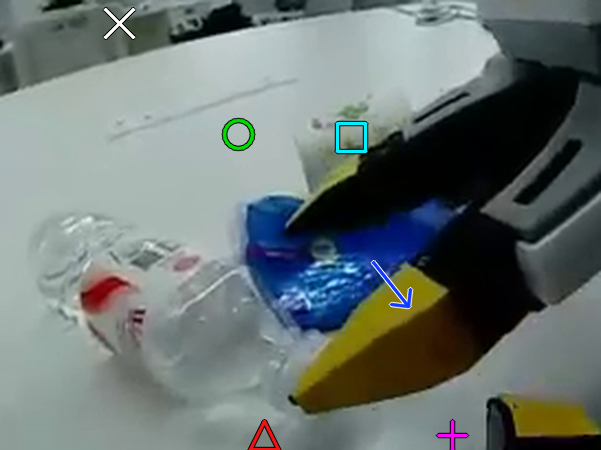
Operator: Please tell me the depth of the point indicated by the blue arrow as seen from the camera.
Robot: 0.107 metres
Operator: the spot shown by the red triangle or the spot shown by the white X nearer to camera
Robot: the spot shown by the red triangle
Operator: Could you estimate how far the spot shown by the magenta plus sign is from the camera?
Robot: 0.167 metres
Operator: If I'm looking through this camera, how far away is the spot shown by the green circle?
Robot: 0.472 metres
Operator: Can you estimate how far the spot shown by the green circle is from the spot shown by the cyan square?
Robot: 0.198 metres
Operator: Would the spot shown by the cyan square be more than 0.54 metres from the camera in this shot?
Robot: no
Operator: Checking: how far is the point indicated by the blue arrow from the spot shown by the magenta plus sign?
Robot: 0.096 metres
